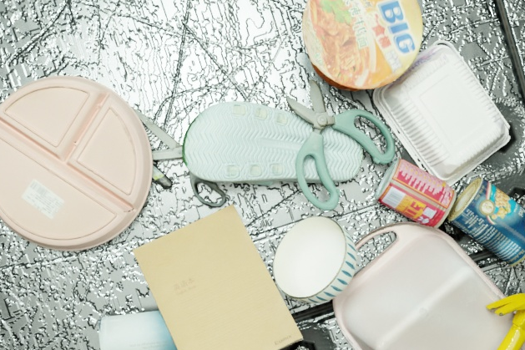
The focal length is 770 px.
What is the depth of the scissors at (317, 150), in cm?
100.7
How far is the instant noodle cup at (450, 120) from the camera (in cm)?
103.8
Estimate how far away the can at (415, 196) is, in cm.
103.7
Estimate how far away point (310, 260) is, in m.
0.99
